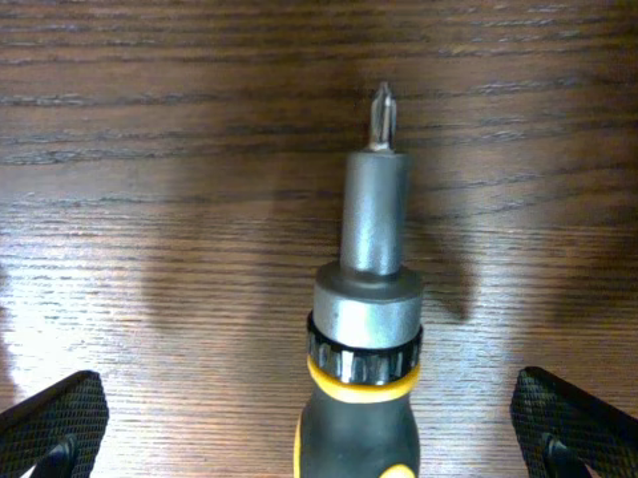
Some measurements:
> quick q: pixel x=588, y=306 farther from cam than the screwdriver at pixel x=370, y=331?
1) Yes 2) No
1
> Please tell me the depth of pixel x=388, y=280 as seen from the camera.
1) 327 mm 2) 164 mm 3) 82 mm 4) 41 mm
3
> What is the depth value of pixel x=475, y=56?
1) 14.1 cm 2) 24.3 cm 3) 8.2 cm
3
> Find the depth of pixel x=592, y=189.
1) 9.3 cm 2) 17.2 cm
1
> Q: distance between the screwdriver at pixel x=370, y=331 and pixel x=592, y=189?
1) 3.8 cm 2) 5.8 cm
2
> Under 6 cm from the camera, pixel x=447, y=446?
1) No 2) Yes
1
